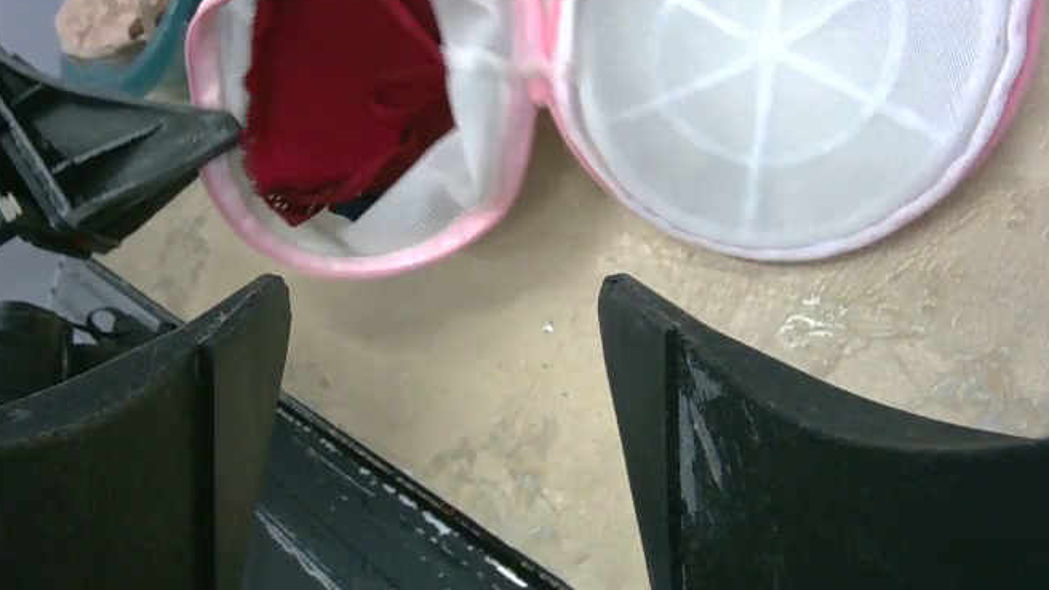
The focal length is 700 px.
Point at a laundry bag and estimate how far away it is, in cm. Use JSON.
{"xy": [769, 53], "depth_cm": 26.4}
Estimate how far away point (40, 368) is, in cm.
44.5
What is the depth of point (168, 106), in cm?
30.4
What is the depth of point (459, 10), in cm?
28.5
